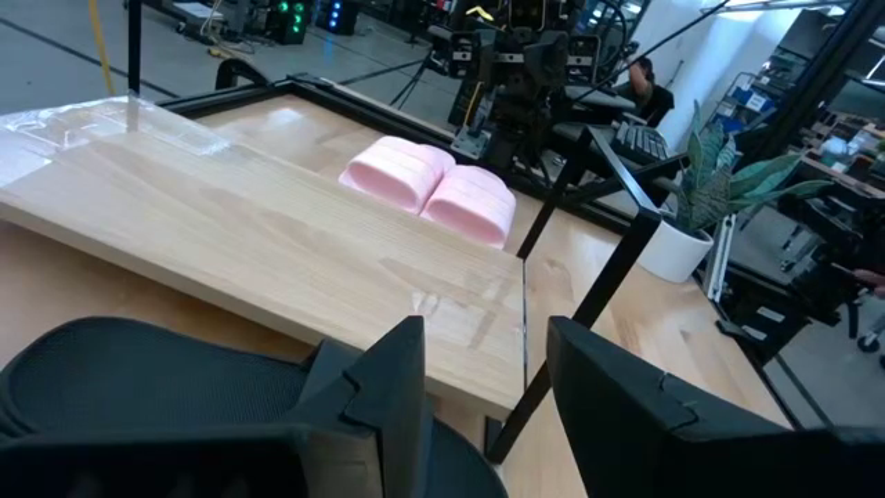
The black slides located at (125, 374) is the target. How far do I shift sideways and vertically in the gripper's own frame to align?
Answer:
15.8 cm to the left, 6.6 cm down
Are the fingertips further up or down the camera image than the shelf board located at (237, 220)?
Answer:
down
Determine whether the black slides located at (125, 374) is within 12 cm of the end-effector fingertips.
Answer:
nope
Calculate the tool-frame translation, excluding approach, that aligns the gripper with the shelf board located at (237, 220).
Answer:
15.3 cm to the left, 2.7 cm down
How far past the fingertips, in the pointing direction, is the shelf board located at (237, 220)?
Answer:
around 19.5 cm
